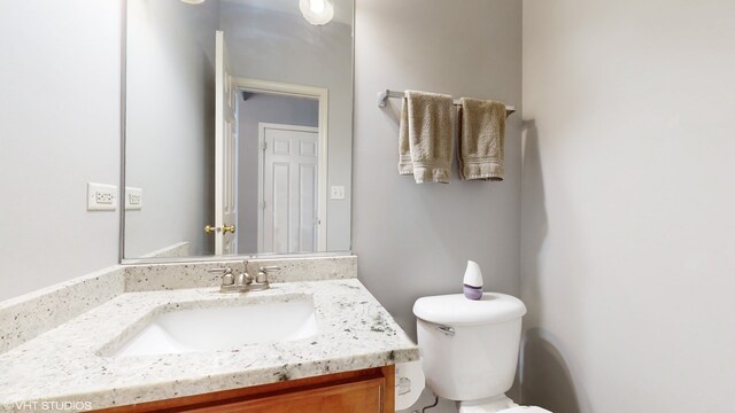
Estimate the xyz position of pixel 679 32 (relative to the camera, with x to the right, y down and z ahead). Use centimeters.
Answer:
(90, -50, 82)

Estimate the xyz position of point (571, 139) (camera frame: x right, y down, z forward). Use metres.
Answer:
(0.82, -0.27, 1.14)

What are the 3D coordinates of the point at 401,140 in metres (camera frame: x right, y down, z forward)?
(0.14, -0.27, 1.16)

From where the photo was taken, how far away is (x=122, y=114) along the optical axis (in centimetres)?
94

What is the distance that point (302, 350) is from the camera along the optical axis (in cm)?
54

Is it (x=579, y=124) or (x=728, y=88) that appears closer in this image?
(x=728, y=88)

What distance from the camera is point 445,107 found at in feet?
3.81

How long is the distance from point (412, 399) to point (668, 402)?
83 centimetres

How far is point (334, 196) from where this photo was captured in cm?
116

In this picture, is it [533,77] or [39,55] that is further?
[533,77]

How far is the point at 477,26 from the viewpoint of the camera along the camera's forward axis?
1.32 meters

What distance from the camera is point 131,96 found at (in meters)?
0.96

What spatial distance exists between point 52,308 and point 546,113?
5.70 ft

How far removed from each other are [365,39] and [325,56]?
7.3 inches

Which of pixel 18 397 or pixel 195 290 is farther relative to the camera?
pixel 195 290

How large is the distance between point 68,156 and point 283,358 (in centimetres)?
73

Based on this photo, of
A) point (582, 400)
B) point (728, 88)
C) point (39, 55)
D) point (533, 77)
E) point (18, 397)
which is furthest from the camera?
point (533, 77)

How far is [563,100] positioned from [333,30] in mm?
991

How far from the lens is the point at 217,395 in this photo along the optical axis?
1.56ft

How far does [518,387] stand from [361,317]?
3.77 ft

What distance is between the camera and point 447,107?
1.16 meters

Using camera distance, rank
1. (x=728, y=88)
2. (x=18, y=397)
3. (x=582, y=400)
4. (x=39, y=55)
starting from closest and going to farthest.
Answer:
1. (x=18, y=397)
2. (x=39, y=55)
3. (x=728, y=88)
4. (x=582, y=400)

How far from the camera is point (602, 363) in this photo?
3.33 ft
